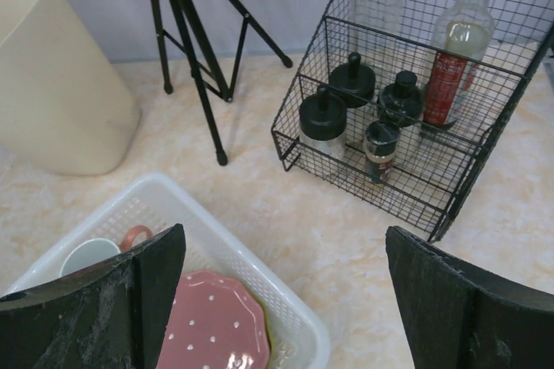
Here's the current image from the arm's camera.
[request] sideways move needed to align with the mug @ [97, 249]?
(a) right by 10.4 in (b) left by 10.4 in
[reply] b
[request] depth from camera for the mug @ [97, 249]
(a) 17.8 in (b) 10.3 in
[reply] a
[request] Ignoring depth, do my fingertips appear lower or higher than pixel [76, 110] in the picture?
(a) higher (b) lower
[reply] b
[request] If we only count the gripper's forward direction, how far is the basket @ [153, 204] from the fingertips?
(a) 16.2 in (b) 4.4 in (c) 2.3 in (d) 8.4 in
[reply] d
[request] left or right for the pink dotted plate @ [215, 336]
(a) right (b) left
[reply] b
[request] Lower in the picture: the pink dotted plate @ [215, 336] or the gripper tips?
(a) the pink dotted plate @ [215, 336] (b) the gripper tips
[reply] a
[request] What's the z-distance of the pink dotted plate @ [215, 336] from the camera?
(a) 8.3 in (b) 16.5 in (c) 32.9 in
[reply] b
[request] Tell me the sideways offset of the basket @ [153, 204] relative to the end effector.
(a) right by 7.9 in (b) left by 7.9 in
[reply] b
